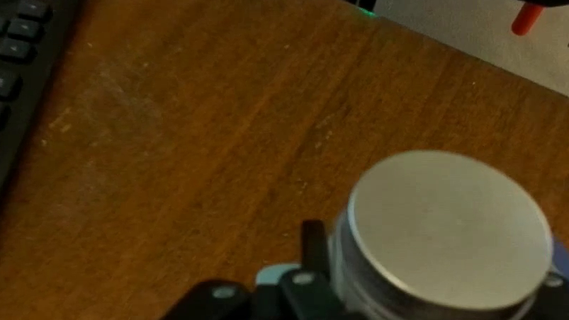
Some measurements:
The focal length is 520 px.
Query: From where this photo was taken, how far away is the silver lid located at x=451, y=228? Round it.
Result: 11cm
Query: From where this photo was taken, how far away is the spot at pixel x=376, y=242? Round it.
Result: 11cm
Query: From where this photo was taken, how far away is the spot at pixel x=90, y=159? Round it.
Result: 34cm
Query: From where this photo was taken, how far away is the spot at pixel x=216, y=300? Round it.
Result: 11cm
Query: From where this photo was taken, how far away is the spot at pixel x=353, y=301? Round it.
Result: 11cm
